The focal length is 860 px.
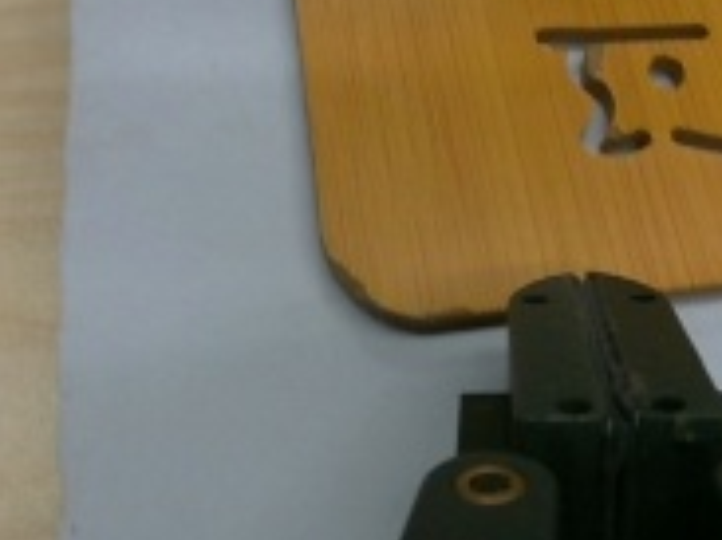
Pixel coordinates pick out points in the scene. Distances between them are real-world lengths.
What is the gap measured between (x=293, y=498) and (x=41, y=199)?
75mm

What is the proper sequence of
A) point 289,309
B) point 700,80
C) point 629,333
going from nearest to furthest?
1. point 629,333
2. point 289,309
3. point 700,80

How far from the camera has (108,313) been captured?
0.114 metres

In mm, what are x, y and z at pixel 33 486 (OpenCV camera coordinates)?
(-44, 30, 125)

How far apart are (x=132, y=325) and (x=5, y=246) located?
0.138ft

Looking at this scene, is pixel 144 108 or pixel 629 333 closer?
pixel 629 333

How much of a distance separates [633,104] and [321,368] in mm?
64

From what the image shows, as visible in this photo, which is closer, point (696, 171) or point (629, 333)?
point (629, 333)

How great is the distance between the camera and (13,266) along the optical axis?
0.138 metres

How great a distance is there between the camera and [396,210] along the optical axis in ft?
0.383

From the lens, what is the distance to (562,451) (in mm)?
71

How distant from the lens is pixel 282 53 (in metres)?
0.132

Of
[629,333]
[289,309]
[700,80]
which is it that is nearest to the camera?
[629,333]

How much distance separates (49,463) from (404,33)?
7.9 cm

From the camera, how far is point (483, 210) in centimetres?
11.7

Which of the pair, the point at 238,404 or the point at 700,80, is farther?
the point at 700,80

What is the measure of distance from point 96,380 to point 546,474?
0.171 feet

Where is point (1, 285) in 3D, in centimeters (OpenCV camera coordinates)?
(-5.2, 0.2, 13.7)

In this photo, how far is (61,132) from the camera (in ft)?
0.485

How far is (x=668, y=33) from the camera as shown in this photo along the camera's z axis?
0.438 ft

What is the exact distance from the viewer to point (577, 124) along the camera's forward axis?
0.404 ft

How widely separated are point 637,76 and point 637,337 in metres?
0.060

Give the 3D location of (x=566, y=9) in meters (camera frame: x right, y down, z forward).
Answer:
(0.033, -0.041, 0.133)
